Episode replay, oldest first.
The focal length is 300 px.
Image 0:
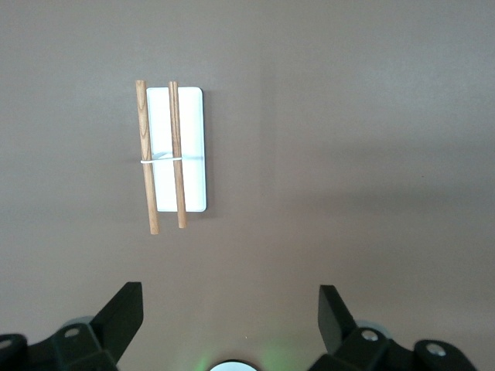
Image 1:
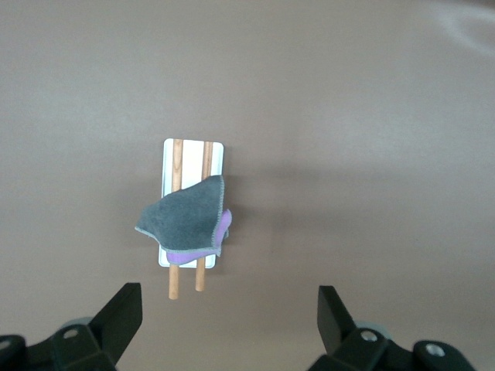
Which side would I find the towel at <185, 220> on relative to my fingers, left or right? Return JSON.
{"answer": "left"}
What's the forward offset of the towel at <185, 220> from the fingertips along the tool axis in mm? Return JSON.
{"answer_mm": 266}
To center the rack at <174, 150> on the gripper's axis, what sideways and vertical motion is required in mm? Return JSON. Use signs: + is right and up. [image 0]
{"right_mm": -112, "up_mm": 95}
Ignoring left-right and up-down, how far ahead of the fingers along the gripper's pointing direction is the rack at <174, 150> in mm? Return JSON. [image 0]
{"answer_mm": 329}
